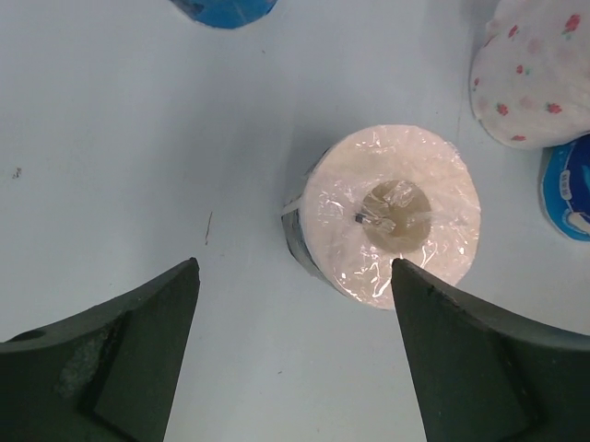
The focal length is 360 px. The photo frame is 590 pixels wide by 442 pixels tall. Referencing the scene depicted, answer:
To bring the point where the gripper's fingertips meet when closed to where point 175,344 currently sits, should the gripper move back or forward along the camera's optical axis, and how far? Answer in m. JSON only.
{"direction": "back", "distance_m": 0.027}

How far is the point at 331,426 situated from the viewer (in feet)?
0.921

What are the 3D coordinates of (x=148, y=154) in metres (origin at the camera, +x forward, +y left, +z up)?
(0.265, 0.110, 0.051)

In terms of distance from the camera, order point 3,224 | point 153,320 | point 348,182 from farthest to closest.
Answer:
point 3,224
point 348,182
point 153,320

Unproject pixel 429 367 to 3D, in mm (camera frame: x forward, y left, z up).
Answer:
(109, -40, -44)

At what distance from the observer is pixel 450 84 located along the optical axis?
11.97 inches

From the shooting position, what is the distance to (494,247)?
307mm

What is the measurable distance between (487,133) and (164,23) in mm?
277

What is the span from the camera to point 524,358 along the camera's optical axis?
0.063 meters

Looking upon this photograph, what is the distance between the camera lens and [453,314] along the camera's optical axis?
91 mm

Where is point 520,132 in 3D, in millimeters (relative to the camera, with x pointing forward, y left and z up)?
(284, -177, 73)

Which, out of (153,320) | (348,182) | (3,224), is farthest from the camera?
(3,224)

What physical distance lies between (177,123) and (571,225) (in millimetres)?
327

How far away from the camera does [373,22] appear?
0.967ft

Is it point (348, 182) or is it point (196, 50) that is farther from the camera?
point (196, 50)

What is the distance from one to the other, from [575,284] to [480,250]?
0.099 m

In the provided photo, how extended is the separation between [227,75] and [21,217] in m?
0.180

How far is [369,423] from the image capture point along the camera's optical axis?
0.936ft

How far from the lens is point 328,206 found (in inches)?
7.10

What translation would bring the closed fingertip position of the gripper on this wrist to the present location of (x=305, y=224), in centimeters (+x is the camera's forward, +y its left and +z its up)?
(3.2, -0.6, 1.7)

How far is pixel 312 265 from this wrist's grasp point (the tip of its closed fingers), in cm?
6.1

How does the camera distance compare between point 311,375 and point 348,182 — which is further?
point 311,375

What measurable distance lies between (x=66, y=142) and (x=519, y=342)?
11.54 inches

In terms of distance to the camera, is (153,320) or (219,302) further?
(219,302)

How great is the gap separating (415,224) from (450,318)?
0.333 feet

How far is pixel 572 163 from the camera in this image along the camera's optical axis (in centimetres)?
28.2

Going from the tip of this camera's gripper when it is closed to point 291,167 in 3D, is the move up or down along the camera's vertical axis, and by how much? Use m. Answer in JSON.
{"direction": "up", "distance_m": 0.062}
